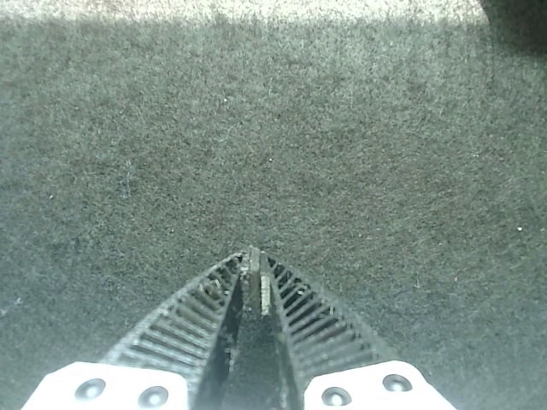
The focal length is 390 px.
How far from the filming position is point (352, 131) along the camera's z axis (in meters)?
0.149

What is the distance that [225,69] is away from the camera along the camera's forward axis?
158mm

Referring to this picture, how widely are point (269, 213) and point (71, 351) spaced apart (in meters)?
0.094

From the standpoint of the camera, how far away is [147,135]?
6.24 inches

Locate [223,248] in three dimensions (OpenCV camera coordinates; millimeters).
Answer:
(-17, 19, 149)

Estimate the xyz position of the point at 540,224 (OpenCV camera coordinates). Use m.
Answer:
(0.095, 0.009, 0.136)

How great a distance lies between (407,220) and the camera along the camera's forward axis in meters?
0.143

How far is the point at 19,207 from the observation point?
0.531ft

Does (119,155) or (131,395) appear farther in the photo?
(119,155)

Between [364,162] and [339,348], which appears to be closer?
[339,348]

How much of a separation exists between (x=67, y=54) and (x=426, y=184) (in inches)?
6.20

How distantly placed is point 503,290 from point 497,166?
4.4cm

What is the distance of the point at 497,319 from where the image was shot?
13.6 cm

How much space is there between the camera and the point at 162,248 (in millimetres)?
152

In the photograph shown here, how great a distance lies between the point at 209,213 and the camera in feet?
0.497

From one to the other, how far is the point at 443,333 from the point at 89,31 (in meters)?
0.185

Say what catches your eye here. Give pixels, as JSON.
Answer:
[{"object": "sunlit strip", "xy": [239, 9]}]

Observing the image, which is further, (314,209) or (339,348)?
(314,209)
